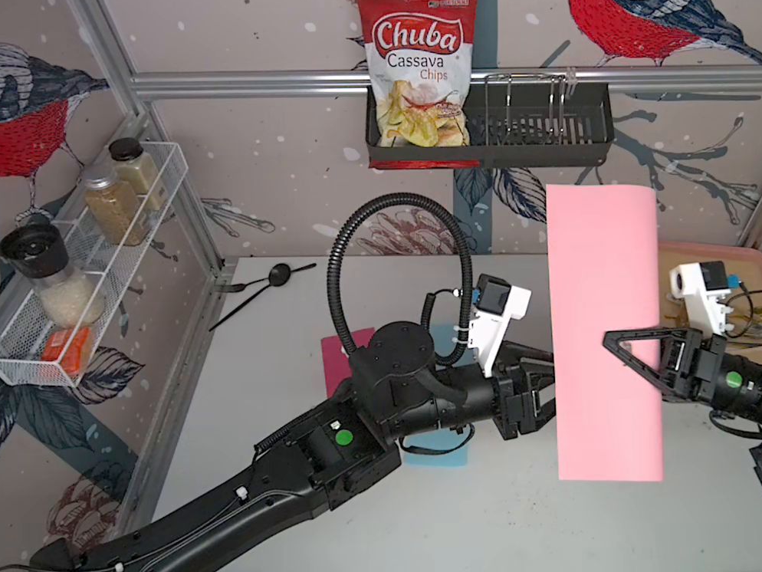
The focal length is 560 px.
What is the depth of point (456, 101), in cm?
87.3
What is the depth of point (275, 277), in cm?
119.3
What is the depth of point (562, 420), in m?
0.513
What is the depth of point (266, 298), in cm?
117.5
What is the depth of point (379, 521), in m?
0.867
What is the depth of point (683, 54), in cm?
95.2
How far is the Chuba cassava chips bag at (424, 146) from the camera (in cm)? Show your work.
Physical span ≈ 15.0 cm
Endpoints: (377, 146), (470, 146)
Span in the image = 470 - 377 = 93 px
Depth = focal length * physical span / span in the image = 560 * 15.0 / 93 = 90.3 cm
